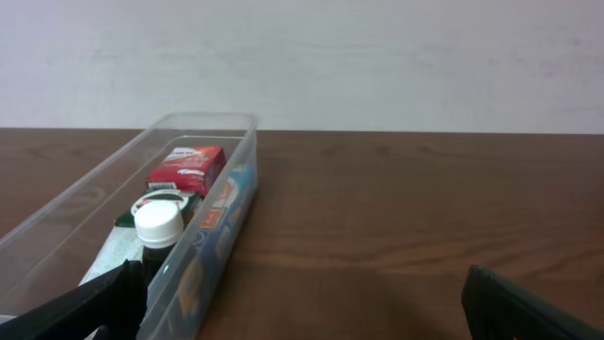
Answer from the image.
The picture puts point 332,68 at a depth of 0.556m.
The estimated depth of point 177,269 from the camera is 0.209m.
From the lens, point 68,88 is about 0.618m away.
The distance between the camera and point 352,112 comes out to 0.594m.
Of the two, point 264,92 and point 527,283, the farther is point 264,92.
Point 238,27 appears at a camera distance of 0.535m.
